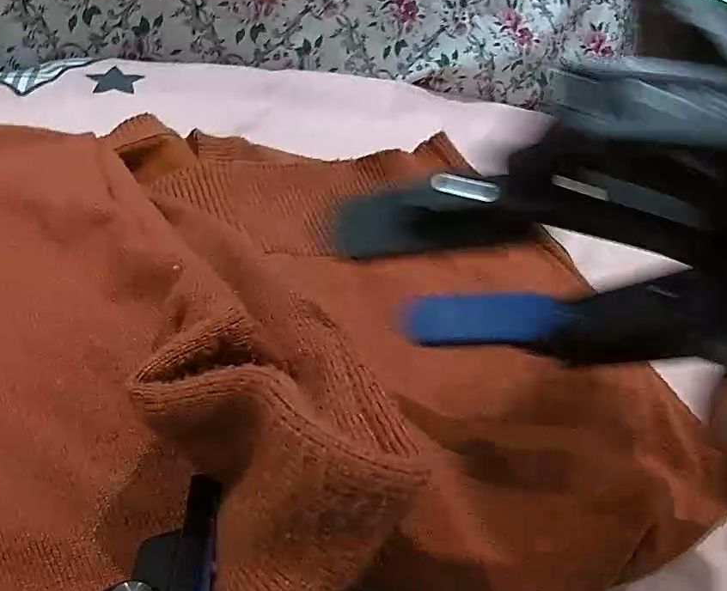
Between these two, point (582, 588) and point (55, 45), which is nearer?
point (582, 588)

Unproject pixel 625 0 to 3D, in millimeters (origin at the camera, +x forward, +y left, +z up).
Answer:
(655, -431, 456)

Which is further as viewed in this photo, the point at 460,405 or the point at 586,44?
the point at 586,44

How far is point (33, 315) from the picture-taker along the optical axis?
17.1 cm

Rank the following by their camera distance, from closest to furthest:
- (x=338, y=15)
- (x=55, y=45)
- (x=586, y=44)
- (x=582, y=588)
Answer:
(x=582, y=588)
(x=55, y=45)
(x=338, y=15)
(x=586, y=44)

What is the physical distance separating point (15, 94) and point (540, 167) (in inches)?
16.79

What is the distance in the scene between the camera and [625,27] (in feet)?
2.226

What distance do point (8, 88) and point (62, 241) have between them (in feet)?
0.922

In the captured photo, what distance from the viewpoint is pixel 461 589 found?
16.1cm

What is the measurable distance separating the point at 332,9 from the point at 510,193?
1.539 feet

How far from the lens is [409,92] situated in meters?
0.538

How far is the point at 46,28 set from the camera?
15.02 inches

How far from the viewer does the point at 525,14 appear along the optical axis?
0.602 meters

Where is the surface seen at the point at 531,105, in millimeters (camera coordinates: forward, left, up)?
(678, -242, 263)

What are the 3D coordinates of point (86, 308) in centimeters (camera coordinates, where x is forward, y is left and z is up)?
(17.6, 10.1, -0.3)

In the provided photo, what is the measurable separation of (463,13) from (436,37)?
0.051 m

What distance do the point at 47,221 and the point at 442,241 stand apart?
17.6cm

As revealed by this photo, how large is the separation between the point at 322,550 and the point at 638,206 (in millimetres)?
109

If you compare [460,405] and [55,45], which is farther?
[55,45]

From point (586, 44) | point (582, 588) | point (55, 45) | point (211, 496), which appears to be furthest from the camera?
point (586, 44)

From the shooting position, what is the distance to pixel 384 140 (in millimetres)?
452

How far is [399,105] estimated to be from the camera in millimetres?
503

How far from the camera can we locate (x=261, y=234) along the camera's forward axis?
26.7cm
